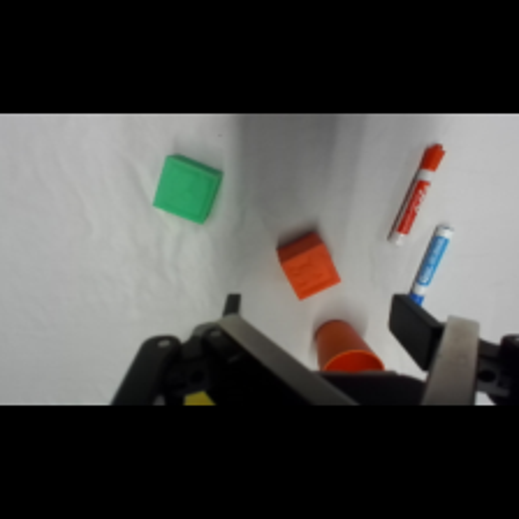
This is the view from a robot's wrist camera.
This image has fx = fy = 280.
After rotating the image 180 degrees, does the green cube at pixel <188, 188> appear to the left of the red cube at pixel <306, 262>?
no
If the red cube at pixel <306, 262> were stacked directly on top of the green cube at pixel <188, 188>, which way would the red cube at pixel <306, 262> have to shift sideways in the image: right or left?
left
